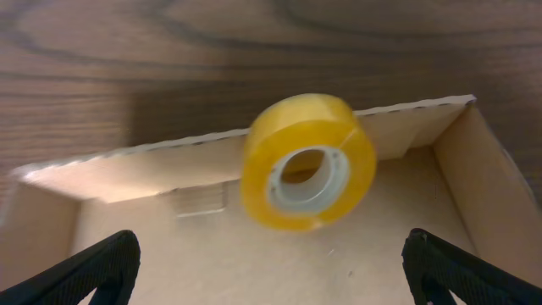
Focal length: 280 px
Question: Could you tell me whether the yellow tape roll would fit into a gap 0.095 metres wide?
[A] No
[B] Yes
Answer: [B] Yes

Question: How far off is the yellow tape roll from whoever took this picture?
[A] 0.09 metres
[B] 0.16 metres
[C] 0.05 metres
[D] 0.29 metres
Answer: [A] 0.09 metres

